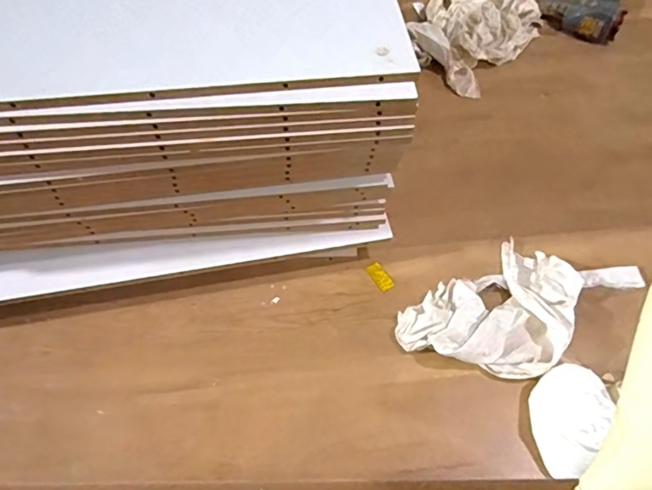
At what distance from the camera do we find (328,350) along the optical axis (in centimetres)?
67.1

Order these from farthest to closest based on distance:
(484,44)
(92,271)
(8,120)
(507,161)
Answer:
(484,44), (507,161), (92,271), (8,120)

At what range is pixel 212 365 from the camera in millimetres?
657

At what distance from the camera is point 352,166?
590 mm

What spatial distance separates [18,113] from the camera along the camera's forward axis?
47.5cm

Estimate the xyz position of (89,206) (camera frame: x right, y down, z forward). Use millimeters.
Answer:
(-278, -45, 583)

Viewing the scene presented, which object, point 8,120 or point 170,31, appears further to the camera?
point 170,31

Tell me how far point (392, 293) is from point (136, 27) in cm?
76.1

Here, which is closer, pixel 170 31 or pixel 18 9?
pixel 18 9

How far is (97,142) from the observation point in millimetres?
497

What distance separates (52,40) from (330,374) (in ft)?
2.852

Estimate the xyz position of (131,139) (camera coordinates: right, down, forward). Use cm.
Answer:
(-19.6, -10.6, 50.0)

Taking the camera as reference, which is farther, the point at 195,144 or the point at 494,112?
the point at 494,112

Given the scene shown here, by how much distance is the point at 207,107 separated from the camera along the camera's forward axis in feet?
1.612

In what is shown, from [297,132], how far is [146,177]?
178 mm

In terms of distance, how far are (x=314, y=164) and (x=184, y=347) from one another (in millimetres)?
309

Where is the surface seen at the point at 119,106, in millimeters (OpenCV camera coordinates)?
(-198, -133, 478)

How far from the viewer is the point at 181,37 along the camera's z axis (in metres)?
1.037

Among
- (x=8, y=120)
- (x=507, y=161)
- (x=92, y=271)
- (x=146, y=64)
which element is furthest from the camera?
(x=146, y=64)

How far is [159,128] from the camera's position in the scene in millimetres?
496

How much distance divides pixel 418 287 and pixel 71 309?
487mm

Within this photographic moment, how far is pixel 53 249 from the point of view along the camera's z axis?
2.152 ft

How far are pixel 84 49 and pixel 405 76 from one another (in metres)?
0.830
